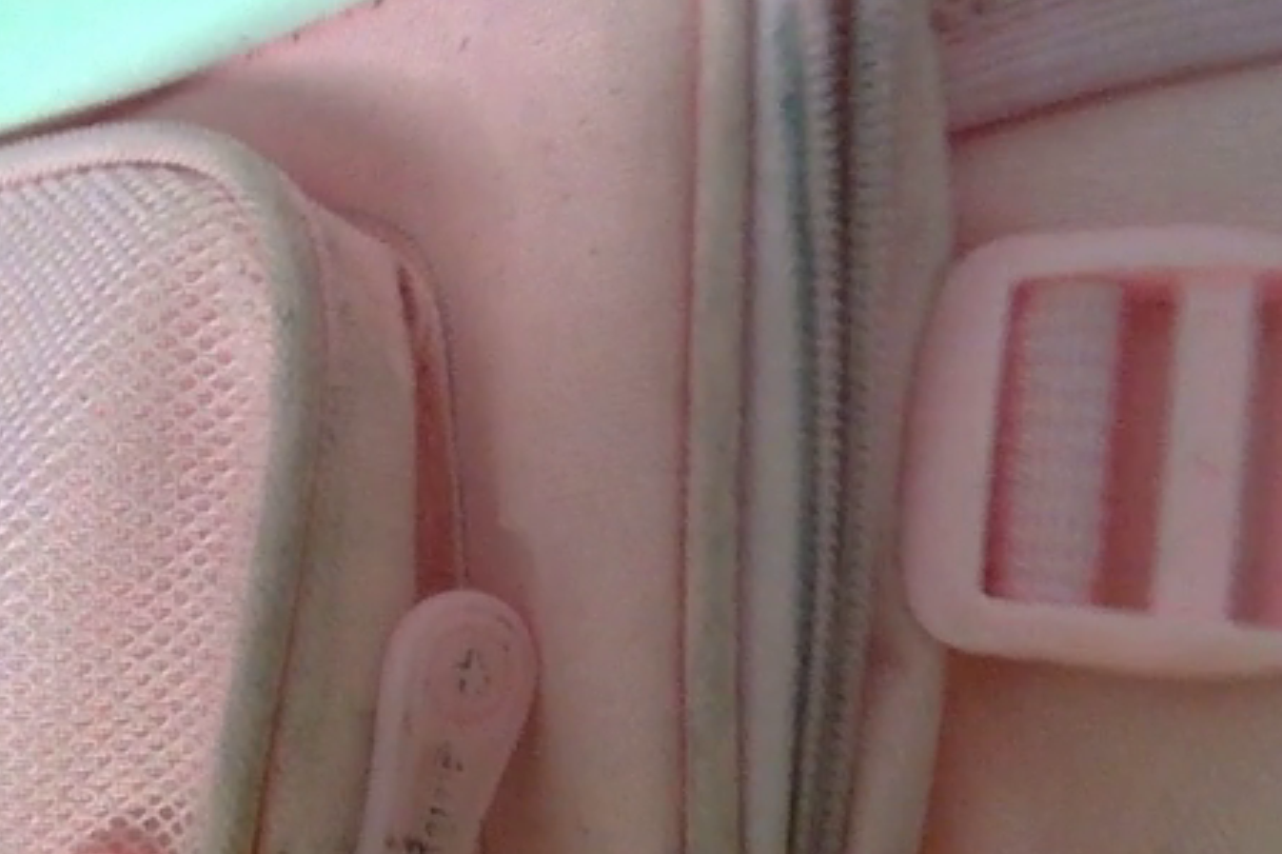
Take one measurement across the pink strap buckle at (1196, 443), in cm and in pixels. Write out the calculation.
Physical size ≈ 3.4 cm
Opposite edges: (1196, 229), (1196, 675)
Apparent size = 675 - 229 = 446 px
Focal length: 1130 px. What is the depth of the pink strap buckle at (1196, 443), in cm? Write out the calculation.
Depth = focal length · physical size / apparent size = 1130 · 3.4 / 446 = 8.6 cm
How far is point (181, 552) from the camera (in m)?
0.103
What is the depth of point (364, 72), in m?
0.112
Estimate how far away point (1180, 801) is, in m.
0.088
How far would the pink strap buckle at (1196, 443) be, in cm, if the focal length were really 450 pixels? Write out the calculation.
Depth = focal length · physical size / apparent size = 450 · 3.4 / 446 = 3.4 cm
